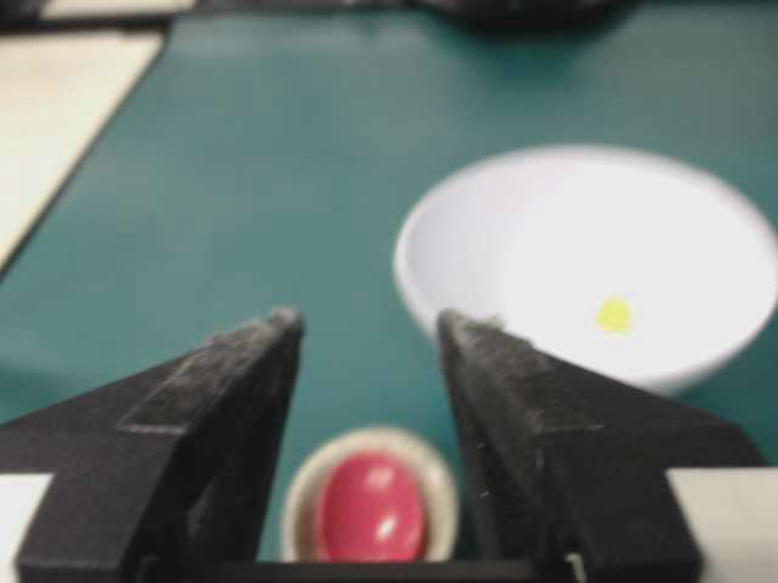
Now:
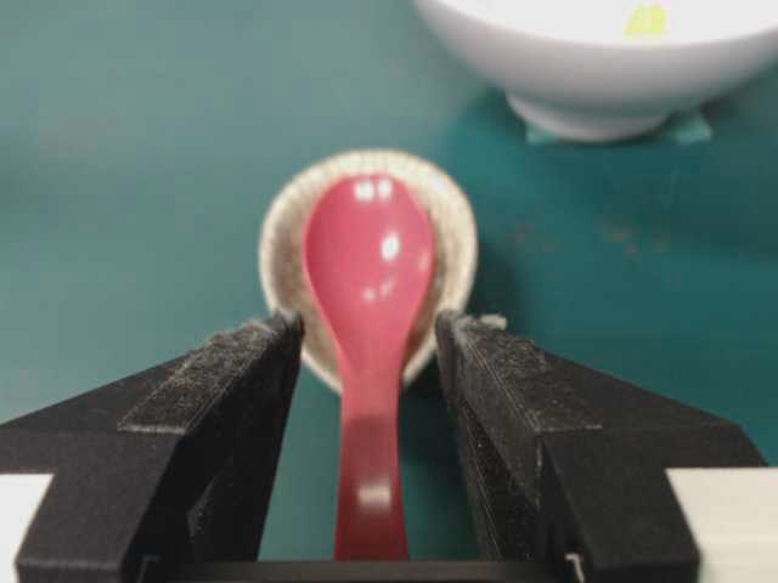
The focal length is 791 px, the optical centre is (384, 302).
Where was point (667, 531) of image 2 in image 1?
on the gripper
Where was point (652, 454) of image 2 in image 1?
on the gripper
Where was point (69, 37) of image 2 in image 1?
[160, 282]
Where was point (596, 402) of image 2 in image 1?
on the gripper
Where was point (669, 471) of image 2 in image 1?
on the gripper
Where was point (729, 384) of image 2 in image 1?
out of view
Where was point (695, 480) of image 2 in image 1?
on the gripper
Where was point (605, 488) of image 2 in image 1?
on the gripper
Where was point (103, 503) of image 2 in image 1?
on the gripper
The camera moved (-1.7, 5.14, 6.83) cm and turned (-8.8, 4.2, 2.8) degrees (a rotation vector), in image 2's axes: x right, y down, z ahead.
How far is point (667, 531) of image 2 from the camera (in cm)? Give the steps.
Match in image 1: it moves with the camera, so can't triangulate
Estimated depth ≈ 7.5 cm
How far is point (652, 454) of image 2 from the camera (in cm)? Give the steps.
Match in image 1: it moves with the camera, so can't triangulate
Estimated depth ≈ 8.6 cm
